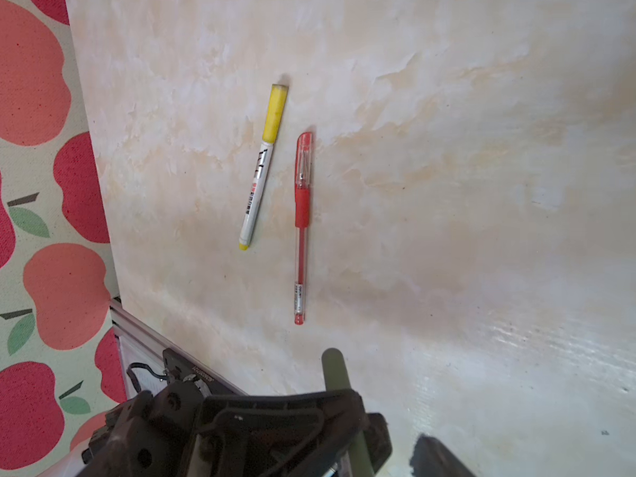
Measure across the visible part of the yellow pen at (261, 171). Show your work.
Actual size ≈ 14.0 cm
Endpoints: (244, 249), (280, 85)
Apparent size = √((280 − 244)² + (249 − 85)²) = 168 px
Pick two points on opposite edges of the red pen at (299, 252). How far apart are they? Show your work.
Actual size ≈ 15.1 cm
Endpoints: (297, 324), (304, 133)
Apparent size = √((304 − 297)² + (324 − 133)²) = 191 px
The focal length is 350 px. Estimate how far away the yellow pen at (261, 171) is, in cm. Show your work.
Depth = focal length × actual size / apparent size = 350 × 14.0 / 168 = 29.2 cm
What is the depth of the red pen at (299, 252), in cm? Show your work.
Depth = focal length × actual size / apparent size = 350 × 15.1 / 191 = 27.7 cm
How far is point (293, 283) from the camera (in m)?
0.316
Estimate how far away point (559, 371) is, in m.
0.189
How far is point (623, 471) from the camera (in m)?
0.180
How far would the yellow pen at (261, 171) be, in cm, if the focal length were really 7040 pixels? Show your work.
Depth = focal length × actual size / apparent size = 7040 × 14.0 / 168 = 586.7 cm
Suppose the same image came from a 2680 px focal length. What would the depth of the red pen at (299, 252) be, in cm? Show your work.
Depth = focal length × actual size / apparent size = 2680 × 15.1 / 191 = 211.9 cm
